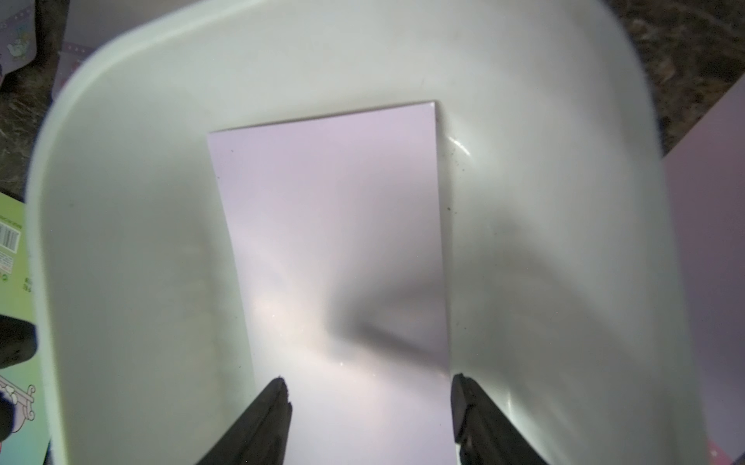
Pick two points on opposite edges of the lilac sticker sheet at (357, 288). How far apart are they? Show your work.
True size ≈ 9.6 cm
Edge pixels: (242, 295), (443, 283)
Size in the image = √((443 - 242)² + (295 - 283)²) = 201 px
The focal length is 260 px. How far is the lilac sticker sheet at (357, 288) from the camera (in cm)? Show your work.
Distance from the camera = focal length · true size / size in the image = 260 · 9.6 / 201 = 12.4 cm
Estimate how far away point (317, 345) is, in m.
0.12
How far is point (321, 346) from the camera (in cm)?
12.5
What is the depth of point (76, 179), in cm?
8.1
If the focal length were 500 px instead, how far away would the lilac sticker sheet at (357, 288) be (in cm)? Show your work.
Distance from the camera = focal length · true size / size in the image = 500 · 9.6 / 201 = 23.9 cm
